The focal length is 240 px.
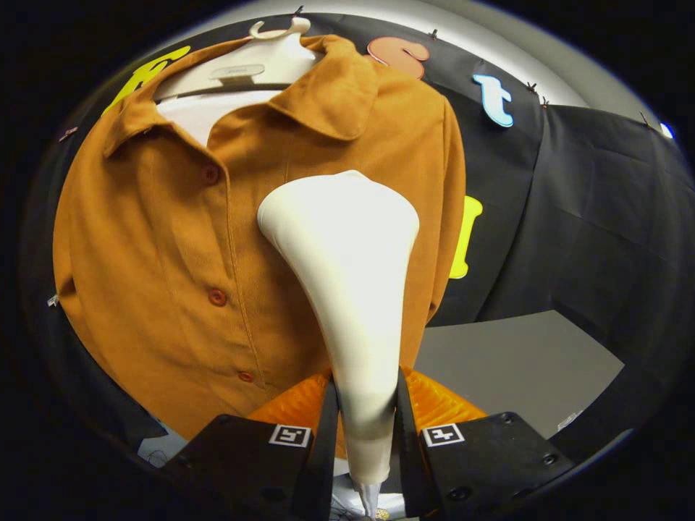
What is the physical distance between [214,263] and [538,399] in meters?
0.44

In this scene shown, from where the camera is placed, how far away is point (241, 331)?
0.561ft

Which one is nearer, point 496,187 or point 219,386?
point 219,386

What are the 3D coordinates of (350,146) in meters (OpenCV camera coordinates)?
(0.000, -0.094, 0.152)

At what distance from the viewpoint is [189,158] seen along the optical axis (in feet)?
0.39

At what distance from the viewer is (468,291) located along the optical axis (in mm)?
888

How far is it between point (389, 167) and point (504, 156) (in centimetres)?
83.0

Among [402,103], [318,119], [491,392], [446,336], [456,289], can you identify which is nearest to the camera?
[318,119]

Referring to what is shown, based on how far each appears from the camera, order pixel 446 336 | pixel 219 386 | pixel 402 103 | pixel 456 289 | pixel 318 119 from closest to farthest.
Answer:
pixel 318 119 < pixel 402 103 < pixel 219 386 < pixel 446 336 < pixel 456 289

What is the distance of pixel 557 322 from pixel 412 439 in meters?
0.59

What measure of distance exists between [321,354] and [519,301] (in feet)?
3.35

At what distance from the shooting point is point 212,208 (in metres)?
0.14

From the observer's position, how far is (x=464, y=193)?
0.20m

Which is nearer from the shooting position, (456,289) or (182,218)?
(182,218)

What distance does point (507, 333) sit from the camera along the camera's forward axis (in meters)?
0.36

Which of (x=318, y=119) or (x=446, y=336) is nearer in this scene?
(x=318, y=119)

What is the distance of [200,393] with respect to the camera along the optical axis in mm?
183

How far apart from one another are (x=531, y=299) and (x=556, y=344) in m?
0.61

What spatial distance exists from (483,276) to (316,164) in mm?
950

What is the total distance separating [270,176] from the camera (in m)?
0.14

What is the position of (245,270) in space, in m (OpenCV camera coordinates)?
(-0.073, 0.007, 0.159)

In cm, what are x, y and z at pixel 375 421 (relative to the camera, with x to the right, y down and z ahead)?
(1.2, 9.4, 9.4)

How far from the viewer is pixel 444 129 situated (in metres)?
0.18
